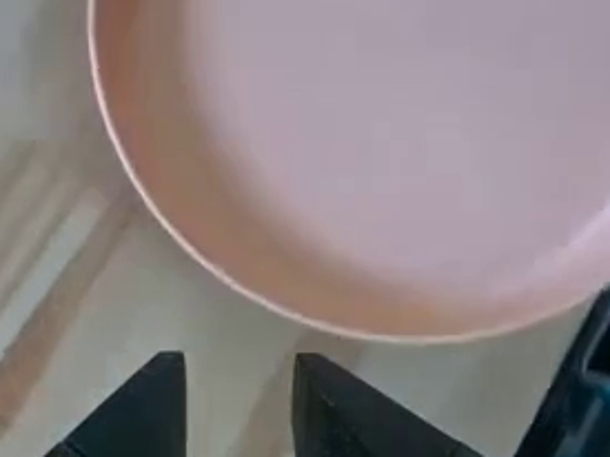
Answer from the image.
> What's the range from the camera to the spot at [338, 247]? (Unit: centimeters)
23.7 centimeters
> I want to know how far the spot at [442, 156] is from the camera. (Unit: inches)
9.7 inches
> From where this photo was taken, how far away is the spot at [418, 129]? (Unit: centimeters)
24.4 centimeters
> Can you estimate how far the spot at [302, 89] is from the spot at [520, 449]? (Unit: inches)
8.5 inches
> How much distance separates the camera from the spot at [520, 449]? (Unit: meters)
0.355 meters
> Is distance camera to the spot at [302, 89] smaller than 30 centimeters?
yes
